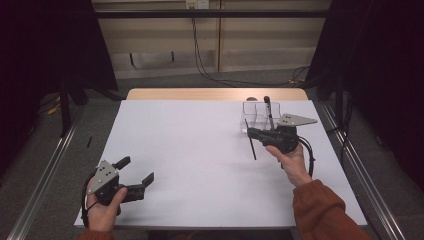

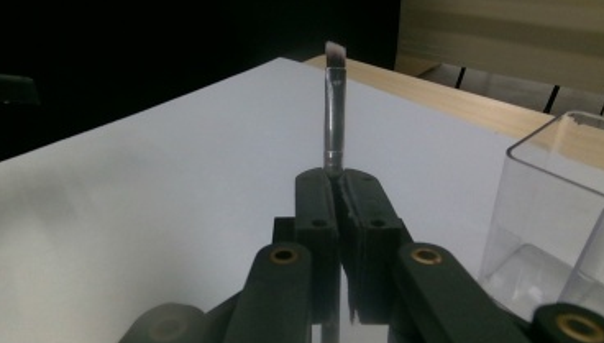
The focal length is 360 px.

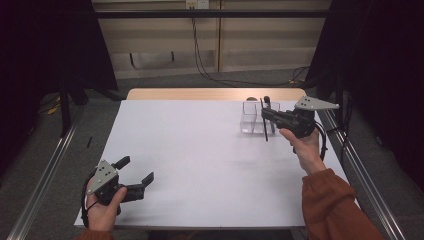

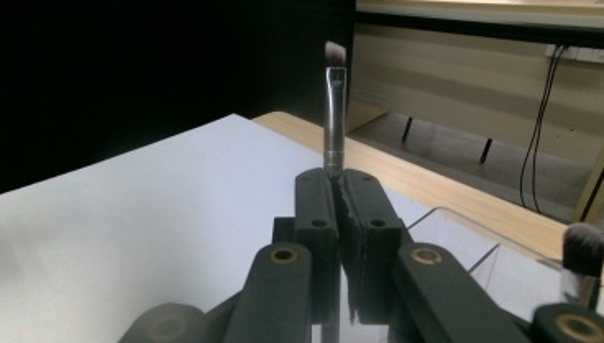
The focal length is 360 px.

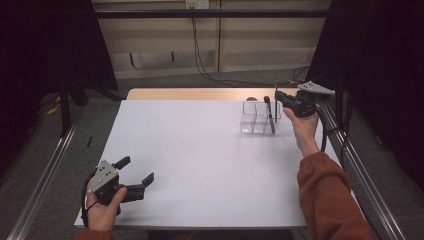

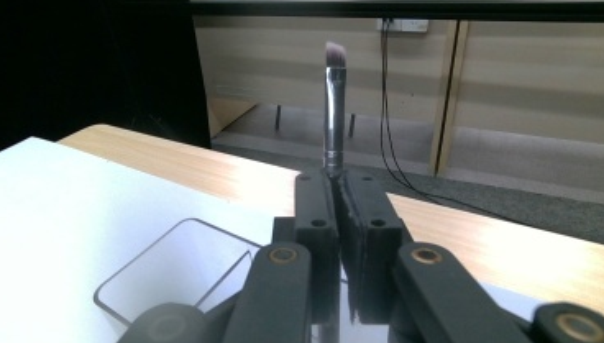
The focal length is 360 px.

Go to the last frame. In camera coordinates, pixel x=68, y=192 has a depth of 40.4 cm.
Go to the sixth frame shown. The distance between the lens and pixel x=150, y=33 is 115.0 cm.
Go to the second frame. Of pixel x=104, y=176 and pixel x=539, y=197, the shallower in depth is pixel x=539, y=197.
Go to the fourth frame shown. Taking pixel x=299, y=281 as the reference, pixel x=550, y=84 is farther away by 111.9 cm.
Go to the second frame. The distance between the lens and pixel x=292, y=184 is 33.2 cm.
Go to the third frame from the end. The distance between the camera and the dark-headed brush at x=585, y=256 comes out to 17.5 cm.
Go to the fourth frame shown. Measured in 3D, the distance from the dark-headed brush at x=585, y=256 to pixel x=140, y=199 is 44.1 cm.
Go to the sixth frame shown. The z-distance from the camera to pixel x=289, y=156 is 170.5 cm.
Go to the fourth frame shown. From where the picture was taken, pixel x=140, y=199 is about 44.9 cm away.
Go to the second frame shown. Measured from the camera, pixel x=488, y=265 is 20.5 cm away.
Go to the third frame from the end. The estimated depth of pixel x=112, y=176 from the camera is 50.1 cm.
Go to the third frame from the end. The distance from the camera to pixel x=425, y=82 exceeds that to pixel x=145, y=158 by 95.4 cm.
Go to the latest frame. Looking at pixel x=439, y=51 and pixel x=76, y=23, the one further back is pixel x=439, y=51.
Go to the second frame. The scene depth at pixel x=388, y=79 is 54.0 cm.
